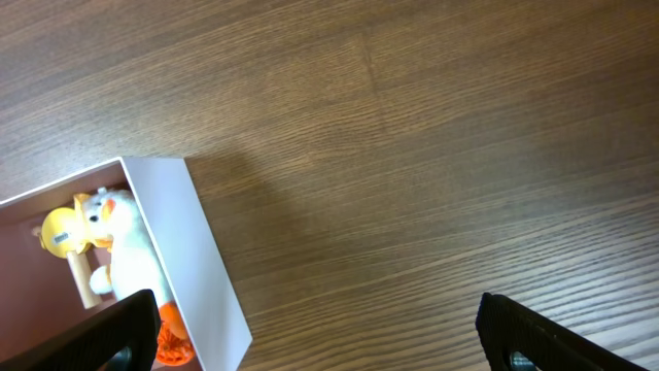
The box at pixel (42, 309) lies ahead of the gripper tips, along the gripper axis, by 7 inches.
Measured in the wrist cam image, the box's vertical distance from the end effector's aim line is 7 inches down.
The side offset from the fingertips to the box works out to 11 inches to the left.
